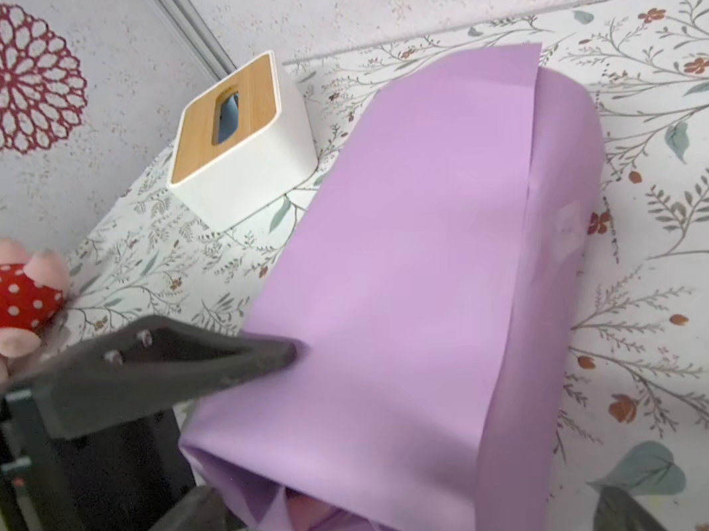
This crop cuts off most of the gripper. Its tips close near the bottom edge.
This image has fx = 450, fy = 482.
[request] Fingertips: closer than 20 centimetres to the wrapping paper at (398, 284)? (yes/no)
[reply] yes
